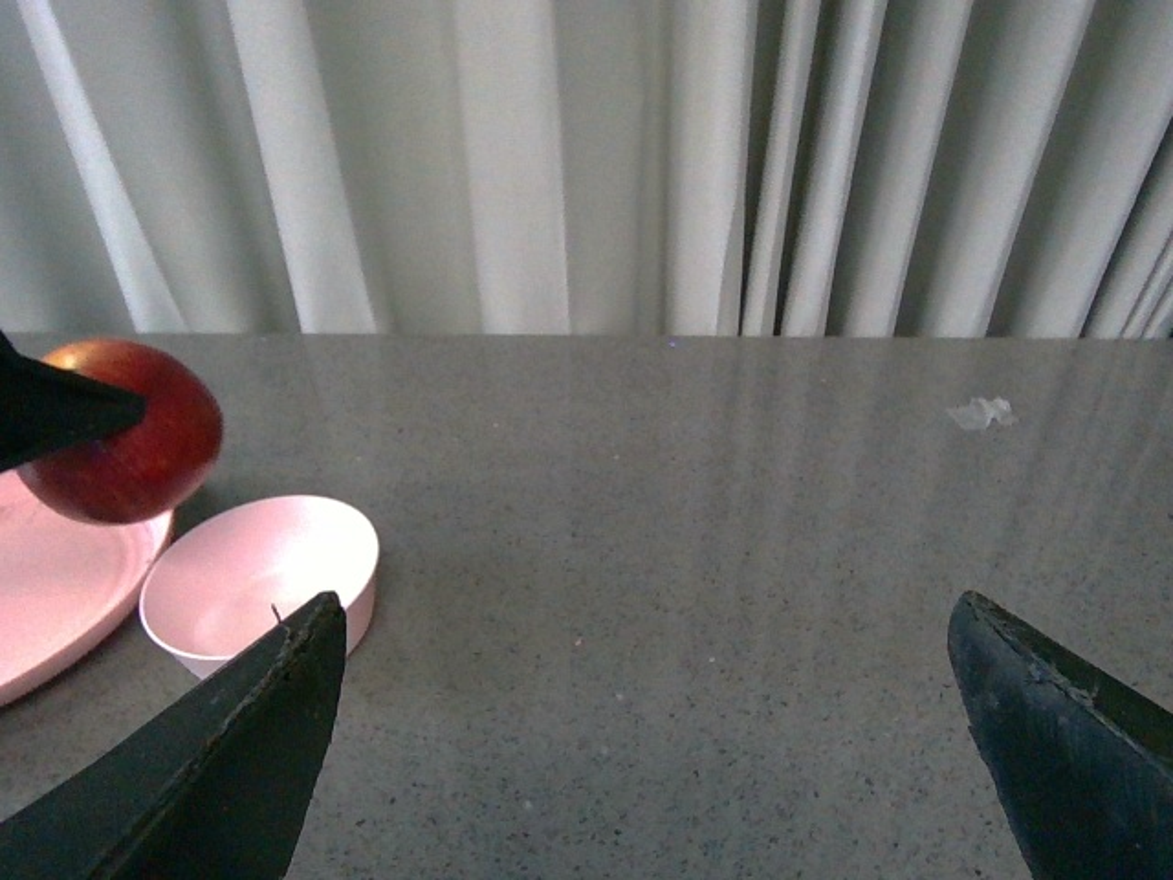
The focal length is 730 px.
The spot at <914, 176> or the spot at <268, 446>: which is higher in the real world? spot at <914, 176>
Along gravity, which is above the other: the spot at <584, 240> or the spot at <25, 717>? spot at <584, 240>
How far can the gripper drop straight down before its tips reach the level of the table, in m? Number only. 0.231
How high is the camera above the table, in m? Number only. 0.305
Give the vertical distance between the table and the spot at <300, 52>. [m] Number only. 0.250
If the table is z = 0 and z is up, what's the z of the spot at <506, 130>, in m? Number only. 0.191
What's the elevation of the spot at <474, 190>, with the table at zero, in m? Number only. 0.140
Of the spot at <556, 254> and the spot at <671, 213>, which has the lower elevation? spot at <556, 254>
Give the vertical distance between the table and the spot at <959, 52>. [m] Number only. 0.252
